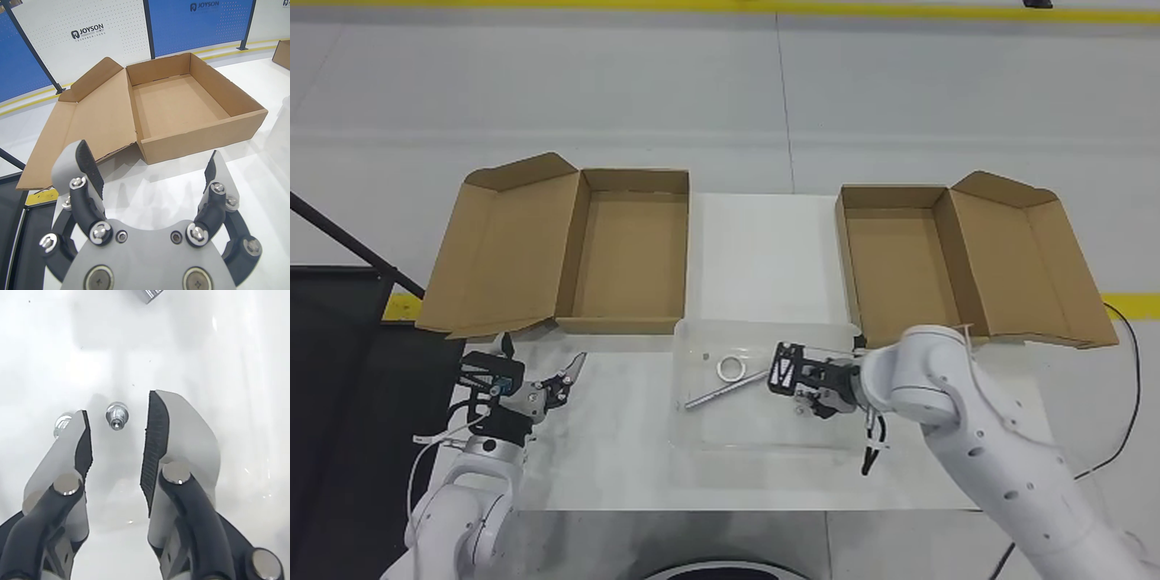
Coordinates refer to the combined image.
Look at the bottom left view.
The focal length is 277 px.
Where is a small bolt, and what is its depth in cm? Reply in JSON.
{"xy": [114, 415], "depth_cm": 15.8}
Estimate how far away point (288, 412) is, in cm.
15.9
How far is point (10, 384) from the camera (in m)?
0.156
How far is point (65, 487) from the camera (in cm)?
8.5
